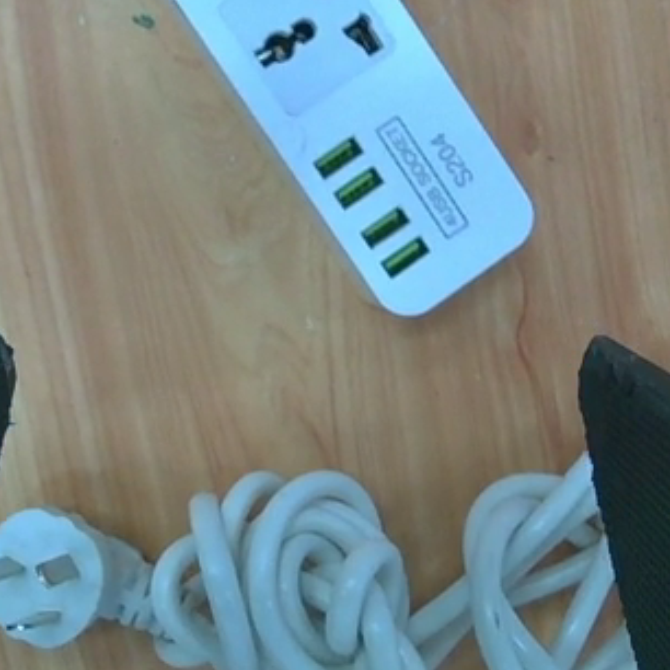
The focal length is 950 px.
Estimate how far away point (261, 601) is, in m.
0.22
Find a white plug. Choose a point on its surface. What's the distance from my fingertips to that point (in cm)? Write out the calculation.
Where the fingertips would meet: pixel (293, 359), depth ≈ 14.9 cm
White plug: pixel (64, 579), depth ≈ 23.1 cm
Ahead = object depth - fingertip depth = 23.1 - 14.9 = 8.2 cm
Right of the fingertips ≈ -5.9 cm
Down from the fingertips ≈ 6.5 cm
Straight-line distance = √(ahead² + right² + down²) = √(8.2² + (-5.9)² + 6.5²) = 12.0 cm
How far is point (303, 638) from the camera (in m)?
0.23
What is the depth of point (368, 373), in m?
0.28
